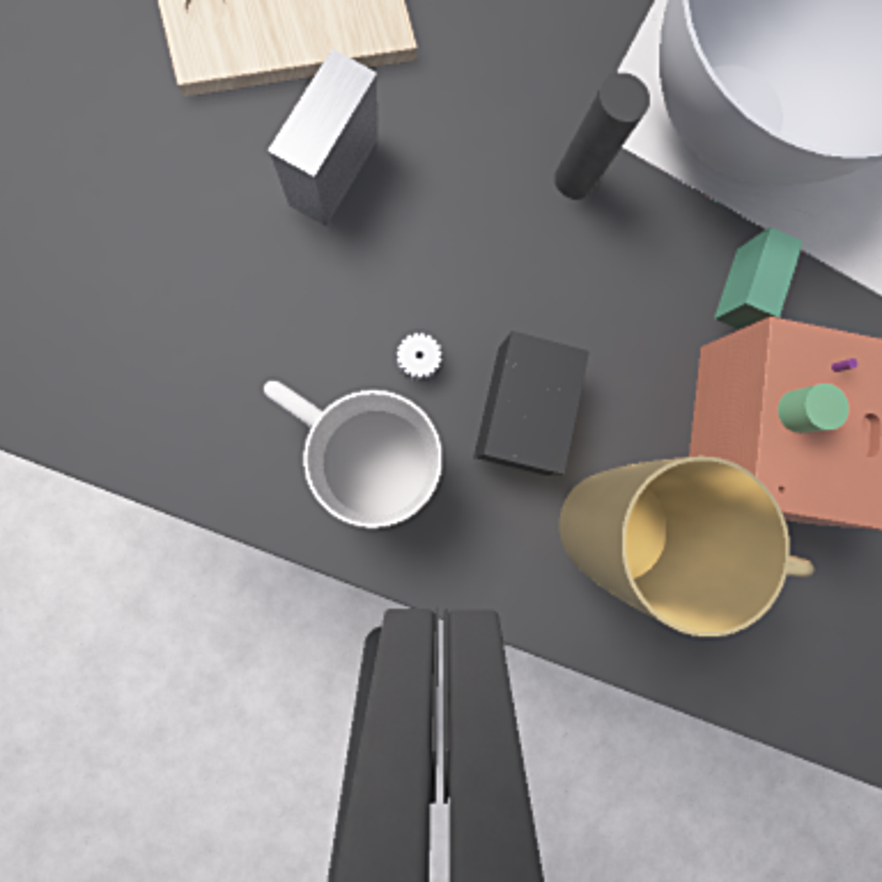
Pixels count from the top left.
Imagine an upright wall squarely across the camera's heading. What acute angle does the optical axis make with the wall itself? ~8°
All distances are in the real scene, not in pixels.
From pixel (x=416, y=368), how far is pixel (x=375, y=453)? ~6.1 centimeters
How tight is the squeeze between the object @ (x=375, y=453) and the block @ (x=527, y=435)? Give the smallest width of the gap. ~2.9 centimeters
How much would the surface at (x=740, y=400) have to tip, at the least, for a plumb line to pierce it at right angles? ~90°
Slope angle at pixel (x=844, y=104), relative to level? ~50°
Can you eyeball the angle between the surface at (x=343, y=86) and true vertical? ~90°
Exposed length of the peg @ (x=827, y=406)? ~1.8 centimeters
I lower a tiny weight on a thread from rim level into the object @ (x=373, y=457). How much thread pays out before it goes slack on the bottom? ~6.0 centimeters
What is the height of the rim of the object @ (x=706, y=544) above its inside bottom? ~9.1 centimeters
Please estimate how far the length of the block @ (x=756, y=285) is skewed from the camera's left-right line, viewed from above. ~68°
